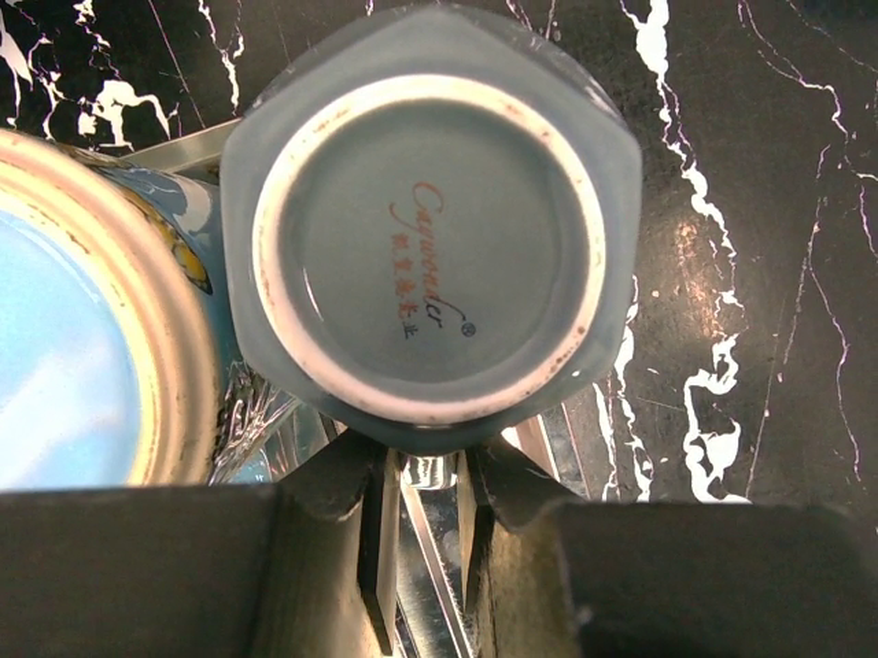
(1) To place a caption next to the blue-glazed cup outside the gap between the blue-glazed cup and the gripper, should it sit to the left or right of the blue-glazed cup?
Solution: left
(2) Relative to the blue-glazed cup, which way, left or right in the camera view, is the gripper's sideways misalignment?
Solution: right
